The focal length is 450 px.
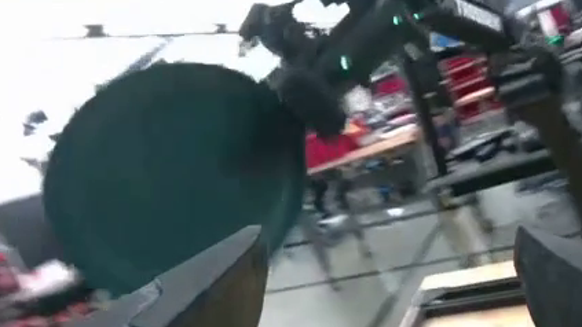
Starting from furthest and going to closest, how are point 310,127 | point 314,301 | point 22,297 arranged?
1. point 314,301
2. point 22,297
3. point 310,127

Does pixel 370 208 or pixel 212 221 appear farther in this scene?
pixel 370 208

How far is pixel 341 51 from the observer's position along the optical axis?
36.6cm

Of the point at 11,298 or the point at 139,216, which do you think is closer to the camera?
the point at 139,216

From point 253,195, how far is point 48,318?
9.011ft

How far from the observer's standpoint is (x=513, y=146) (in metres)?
1.156

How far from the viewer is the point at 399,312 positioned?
2.660 metres

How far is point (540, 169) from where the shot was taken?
1051 mm

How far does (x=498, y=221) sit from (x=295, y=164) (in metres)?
3.249

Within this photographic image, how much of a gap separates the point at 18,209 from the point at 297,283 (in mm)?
2132

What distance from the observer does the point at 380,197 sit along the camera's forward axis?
391.0cm

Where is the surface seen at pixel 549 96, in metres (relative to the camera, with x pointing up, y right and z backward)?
(0.087, 0.336, -0.538)

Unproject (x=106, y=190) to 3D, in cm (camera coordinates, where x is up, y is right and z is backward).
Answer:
(-1.9, -12.7, -33.3)

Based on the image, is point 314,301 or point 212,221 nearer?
point 212,221

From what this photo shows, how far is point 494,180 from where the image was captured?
1.120m

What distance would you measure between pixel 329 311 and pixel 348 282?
1.326 feet

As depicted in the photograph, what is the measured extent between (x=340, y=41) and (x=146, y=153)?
175 millimetres

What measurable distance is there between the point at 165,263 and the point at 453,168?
1074 mm

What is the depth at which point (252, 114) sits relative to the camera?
1.232 feet

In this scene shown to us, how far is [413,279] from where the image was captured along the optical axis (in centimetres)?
301.4

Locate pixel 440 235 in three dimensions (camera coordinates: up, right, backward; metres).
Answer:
(-0.595, 1.236, -3.533)

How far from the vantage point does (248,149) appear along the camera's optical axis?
37.6 cm

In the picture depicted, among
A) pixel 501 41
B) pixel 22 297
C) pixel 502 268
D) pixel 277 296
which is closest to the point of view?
pixel 501 41
